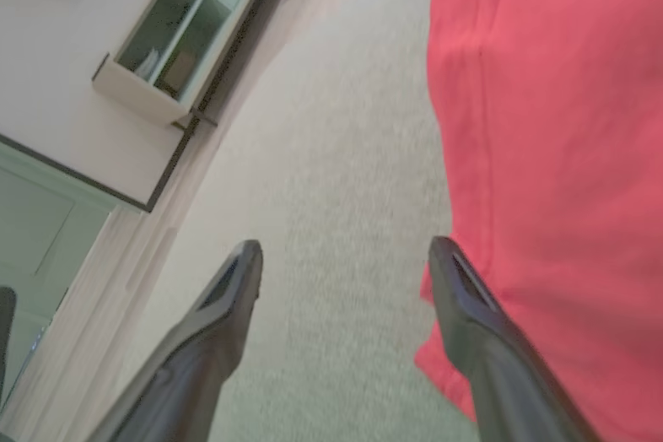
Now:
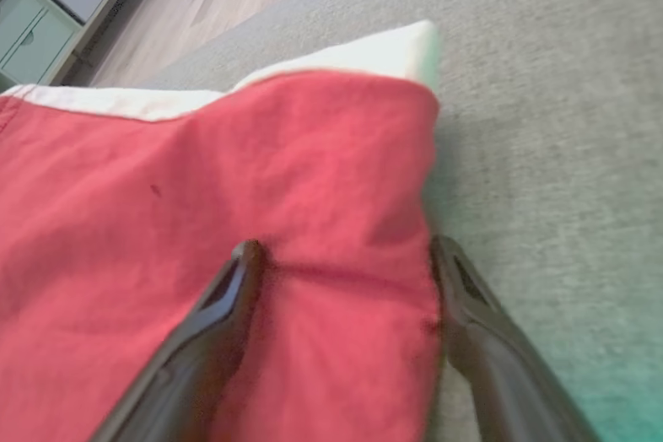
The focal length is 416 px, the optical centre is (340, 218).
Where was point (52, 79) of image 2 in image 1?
[248, 0]
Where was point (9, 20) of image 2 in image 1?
out of view
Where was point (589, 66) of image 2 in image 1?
out of view
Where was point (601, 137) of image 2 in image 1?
out of view
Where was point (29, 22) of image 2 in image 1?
out of view
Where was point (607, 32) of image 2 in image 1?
out of view
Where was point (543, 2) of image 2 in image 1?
out of view
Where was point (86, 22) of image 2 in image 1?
out of view
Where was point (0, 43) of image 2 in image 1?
out of view
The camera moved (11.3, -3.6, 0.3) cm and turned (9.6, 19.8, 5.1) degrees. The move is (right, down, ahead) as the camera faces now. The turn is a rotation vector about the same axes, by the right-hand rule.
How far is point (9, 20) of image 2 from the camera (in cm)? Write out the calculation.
Match in image 1: out of view, so can't triangulate
Estimated depth: about 171.6 cm
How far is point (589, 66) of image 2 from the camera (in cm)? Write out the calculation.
Match in image 1: out of view, so can't triangulate
Estimated depth: about 9.8 cm
